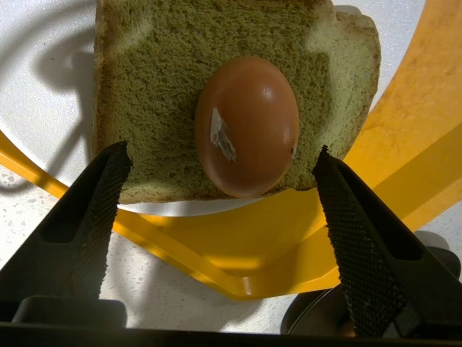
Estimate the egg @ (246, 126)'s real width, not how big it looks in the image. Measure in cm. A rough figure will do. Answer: Approx. 4 cm.
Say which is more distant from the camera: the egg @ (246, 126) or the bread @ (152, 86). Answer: The bread.
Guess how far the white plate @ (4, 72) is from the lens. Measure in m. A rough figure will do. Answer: Approx. 0.12 m.
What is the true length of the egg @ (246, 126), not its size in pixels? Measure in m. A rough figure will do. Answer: Approx. 0.05 m.
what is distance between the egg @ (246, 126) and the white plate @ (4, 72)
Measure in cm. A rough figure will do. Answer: Approx. 10 cm.
